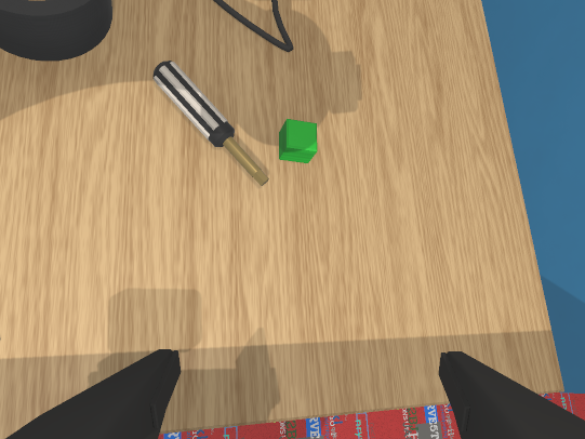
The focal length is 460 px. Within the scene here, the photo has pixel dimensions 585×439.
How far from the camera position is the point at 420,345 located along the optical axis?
367 mm

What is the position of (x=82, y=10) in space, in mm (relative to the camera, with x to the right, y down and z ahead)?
(-143, -143, 322)

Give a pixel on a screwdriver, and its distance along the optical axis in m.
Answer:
(203,115), 0.350 m

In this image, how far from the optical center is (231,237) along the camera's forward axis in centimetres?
34.9

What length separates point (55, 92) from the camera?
344 millimetres

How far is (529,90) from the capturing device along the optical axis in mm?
555

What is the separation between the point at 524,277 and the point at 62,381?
38.1 centimetres

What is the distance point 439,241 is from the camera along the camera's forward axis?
15.86 inches

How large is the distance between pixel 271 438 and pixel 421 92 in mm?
958

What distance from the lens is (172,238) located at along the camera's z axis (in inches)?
13.22

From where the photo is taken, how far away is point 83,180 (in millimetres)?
330

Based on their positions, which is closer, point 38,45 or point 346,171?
point 38,45

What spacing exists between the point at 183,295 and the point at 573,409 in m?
1.52

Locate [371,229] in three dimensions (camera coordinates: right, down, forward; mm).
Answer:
(66, 9, 386)

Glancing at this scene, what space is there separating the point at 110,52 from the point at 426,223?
11.56 inches

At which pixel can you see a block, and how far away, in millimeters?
(297, 141), 363 millimeters

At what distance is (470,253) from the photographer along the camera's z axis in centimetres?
40.9

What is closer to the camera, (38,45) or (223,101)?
(38,45)
